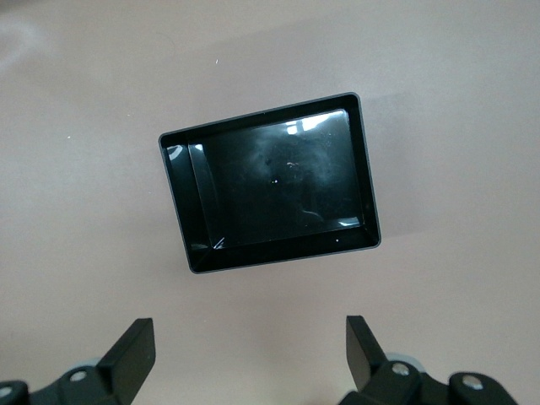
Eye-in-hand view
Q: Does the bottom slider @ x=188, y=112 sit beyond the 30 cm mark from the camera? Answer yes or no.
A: This photo doesn't show any bottom slider.
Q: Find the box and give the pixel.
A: x=181, y=203
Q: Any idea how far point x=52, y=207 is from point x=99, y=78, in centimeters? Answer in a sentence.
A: The actual distance between point x=52, y=207 and point x=99, y=78 is close to 28.8 cm.
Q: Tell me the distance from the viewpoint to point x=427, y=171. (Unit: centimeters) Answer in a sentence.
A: Point x=427, y=171 appears at a camera distance of 57.3 cm.
